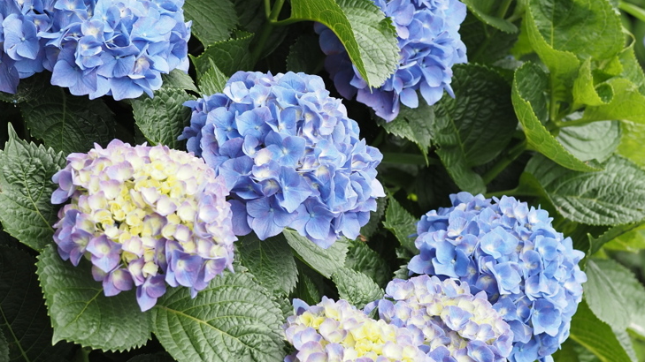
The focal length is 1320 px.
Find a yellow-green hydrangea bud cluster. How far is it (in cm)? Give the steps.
Position in the image: (144, 218)
Edge pixels: (54, 182), (232, 251)
Size in the image = √((232 - 54)² + (251 - 182)²) = 191 px
Real size ≈ 13.5 cm
Distance = focal length × real size / size in the image = 1320 × 13.5 / 191 = 93.3 cm
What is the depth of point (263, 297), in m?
0.994
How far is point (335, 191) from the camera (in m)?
1.005
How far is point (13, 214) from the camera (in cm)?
96.1
